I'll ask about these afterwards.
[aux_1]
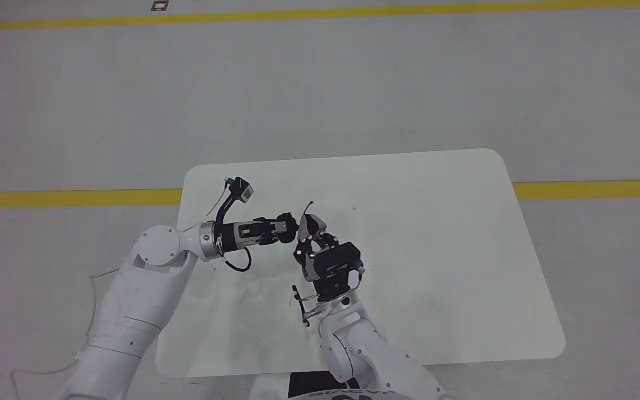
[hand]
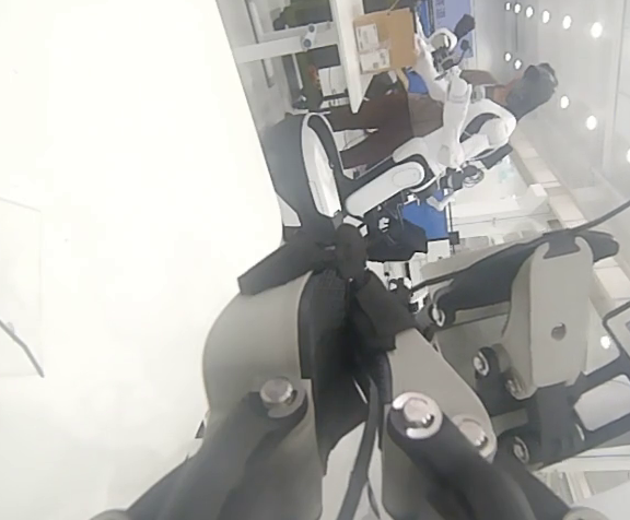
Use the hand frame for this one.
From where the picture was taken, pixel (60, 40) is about 396 mm away.
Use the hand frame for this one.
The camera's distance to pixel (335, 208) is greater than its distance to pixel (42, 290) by 2167 mm.
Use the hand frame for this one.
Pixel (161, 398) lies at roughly 437 mm from the camera.
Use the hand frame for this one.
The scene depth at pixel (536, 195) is 6114 mm.
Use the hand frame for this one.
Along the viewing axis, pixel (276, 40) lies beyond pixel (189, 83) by 1539 mm.
